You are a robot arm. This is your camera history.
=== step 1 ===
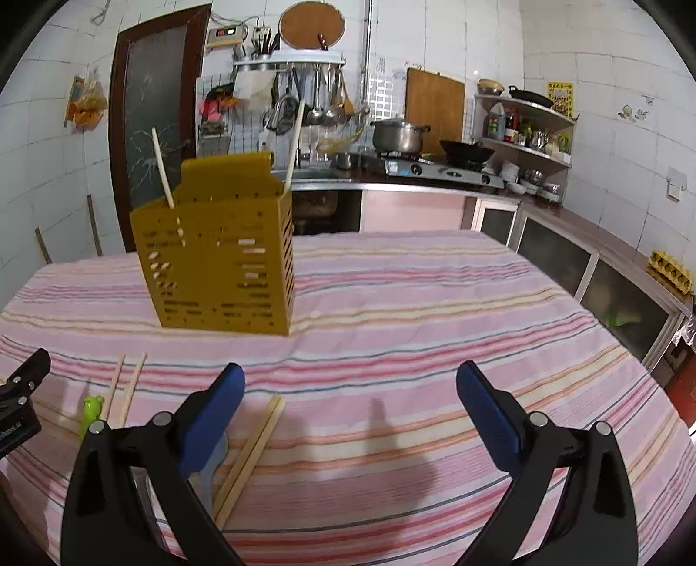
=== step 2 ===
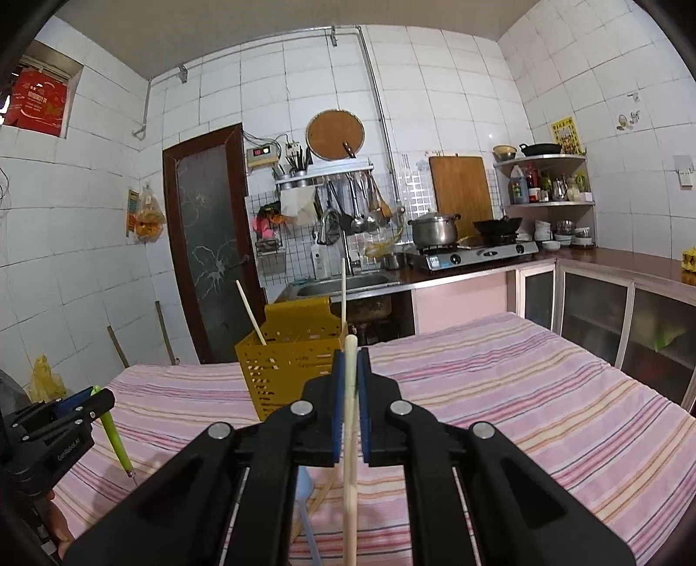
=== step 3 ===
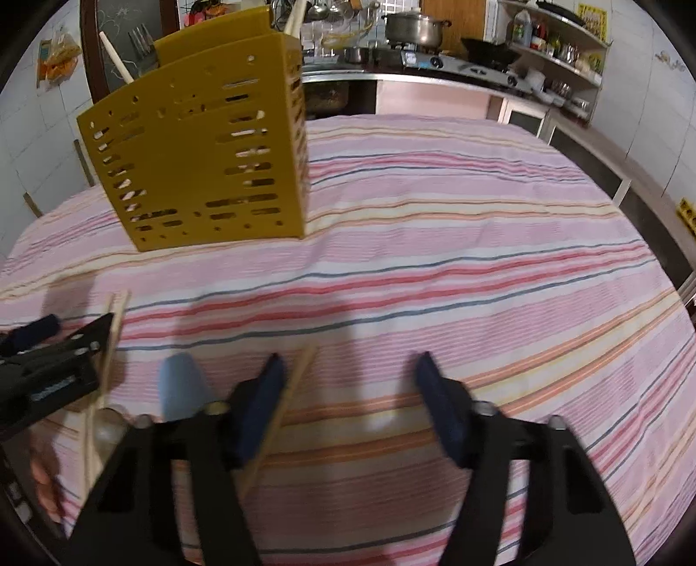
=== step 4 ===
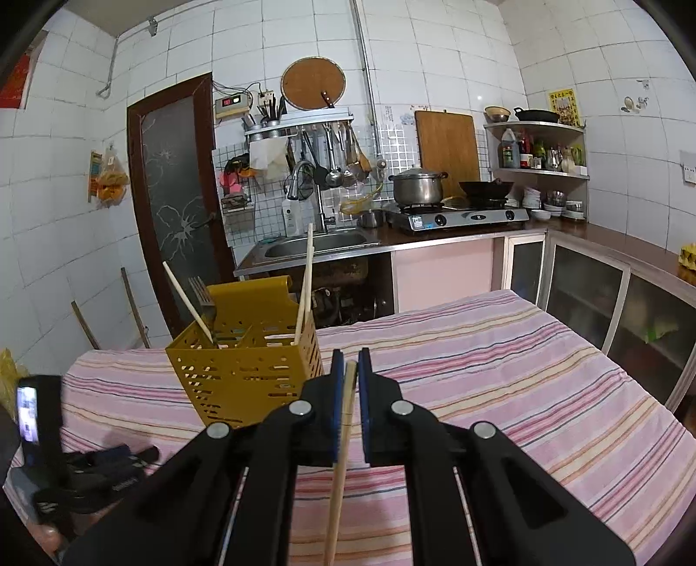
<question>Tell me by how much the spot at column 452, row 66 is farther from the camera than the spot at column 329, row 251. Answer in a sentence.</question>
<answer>My estimate is 9.2 in.</answer>
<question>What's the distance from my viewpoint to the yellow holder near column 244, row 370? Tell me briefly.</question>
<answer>About 8.9 in.</answer>
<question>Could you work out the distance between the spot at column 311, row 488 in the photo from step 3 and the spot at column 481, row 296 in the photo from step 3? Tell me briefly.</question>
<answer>Roughly 5.3 in in a straight line.</answer>
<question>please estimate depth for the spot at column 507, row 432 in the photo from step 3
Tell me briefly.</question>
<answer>Close to 2.4 in.</answer>
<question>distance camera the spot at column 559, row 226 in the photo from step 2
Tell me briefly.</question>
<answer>58.1 in from the camera.</answer>
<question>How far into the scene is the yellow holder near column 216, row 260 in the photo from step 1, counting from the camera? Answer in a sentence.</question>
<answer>I'd estimate 8.4 in.</answer>
